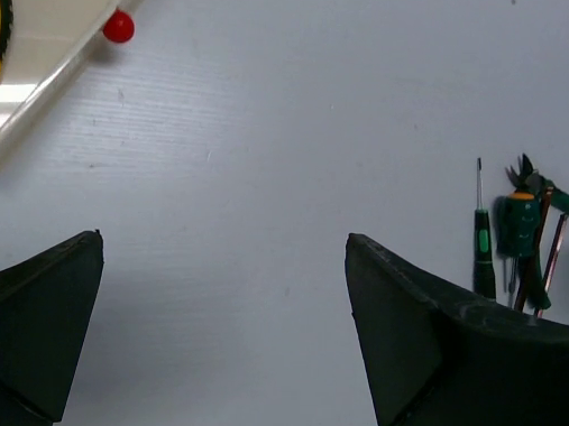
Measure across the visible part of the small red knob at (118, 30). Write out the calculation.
Actual size ~ 1.9 cm
Edges: (111, 42), (129, 15)
Apparent size = sqrt((129 - 111)**2 + (42 - 15)**2) = 32 px
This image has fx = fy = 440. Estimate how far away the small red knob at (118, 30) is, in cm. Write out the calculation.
Distance from the camera = focal length * actual size / apparent size = 440 * 1.9 / 32 = 26.1 cm
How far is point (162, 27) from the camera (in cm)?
30.7
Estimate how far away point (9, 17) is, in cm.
25.7
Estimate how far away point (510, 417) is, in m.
0.06
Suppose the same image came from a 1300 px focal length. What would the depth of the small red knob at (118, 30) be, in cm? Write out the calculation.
Distance from the camera = focal length * actual size / apparent size = 1300 * 1.9 / 32 = 77.2 cm
